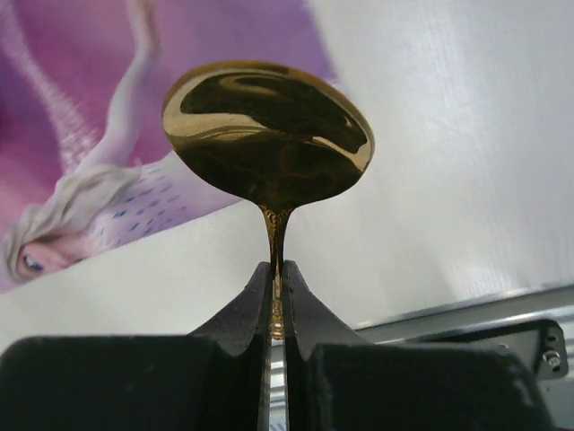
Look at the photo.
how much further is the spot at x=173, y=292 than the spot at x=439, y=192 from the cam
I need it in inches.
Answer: 3.5
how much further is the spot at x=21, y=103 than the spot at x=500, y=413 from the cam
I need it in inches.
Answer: 9.3
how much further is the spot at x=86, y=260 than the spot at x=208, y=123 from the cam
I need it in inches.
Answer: 8.8
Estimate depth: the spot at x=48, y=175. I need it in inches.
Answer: 11.7
